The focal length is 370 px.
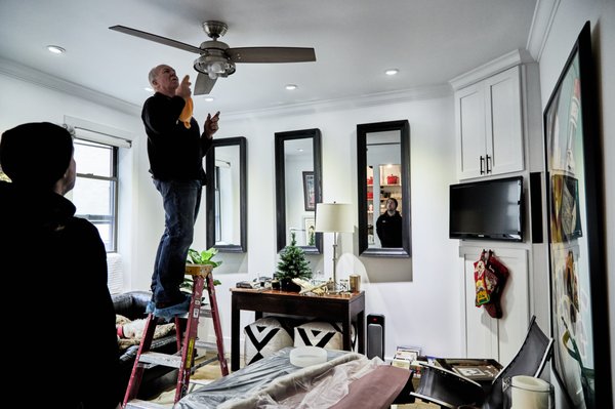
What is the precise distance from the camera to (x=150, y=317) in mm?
2381

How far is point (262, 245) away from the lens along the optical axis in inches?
169

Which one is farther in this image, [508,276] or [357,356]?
[508,276]

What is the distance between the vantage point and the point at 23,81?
311 cm

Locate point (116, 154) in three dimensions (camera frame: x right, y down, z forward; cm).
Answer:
(-213, -56, 414)

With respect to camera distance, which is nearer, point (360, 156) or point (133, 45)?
point (133, 45)

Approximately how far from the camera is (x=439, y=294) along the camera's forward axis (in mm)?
3561

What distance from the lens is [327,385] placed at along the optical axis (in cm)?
172

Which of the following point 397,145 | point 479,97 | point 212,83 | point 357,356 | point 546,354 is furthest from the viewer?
point 397,145

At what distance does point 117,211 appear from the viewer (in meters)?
4.12

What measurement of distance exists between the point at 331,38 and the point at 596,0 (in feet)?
5.38

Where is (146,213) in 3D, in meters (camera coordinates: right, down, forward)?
(-1.87, 0.11, 4.29)

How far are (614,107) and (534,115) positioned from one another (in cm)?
199

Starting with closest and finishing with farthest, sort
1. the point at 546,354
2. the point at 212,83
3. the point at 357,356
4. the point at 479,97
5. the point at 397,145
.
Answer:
the point at 546,354 < the point at 357,356 < the point at 212,83 < the point at 479,97 < the point at 397,145

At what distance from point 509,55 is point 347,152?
168 centimetres

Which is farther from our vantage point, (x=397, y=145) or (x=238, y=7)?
(x=397, y=145)

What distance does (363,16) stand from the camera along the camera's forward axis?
234cm

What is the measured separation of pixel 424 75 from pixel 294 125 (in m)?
1.51

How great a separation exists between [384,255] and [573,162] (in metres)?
2.38

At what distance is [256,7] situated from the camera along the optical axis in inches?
87.7

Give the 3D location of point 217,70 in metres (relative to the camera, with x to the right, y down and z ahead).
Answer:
(-0.55, -0.82, 2.28)

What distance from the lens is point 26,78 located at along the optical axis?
312 centimetres

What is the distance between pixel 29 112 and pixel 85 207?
3.37 feet
